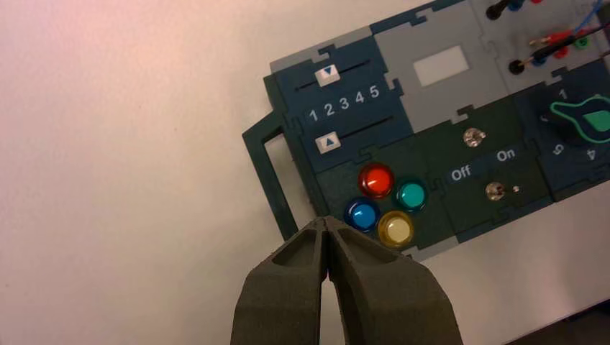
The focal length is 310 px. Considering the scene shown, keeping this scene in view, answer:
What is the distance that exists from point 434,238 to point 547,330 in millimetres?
230

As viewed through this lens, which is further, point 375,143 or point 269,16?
point 269,16

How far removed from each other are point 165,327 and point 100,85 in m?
0.290

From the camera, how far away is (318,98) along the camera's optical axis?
11.02 inches

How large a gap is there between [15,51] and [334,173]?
397mm

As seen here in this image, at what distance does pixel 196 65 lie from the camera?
0.362 metres

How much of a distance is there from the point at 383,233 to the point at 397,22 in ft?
0.638

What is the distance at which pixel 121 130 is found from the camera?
358mm

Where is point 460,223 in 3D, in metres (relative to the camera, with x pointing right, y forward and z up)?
(0.143, 0.283, -0.047)

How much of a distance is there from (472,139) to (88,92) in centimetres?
41.8

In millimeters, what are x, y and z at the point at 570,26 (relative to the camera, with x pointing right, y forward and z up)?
(251, 290, 138)

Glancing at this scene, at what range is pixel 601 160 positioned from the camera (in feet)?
0.937

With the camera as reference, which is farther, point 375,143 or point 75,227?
point 75,227

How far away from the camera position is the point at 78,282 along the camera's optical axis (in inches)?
13.84

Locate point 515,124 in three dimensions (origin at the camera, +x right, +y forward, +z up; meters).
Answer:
(0.196, 0.286, 0.045)

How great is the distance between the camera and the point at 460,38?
288 mm

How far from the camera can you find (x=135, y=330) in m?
0.352

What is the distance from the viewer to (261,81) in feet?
1.190

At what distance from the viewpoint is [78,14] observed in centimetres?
36.1

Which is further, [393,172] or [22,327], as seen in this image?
[22,327]

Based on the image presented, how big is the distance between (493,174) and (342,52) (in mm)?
179
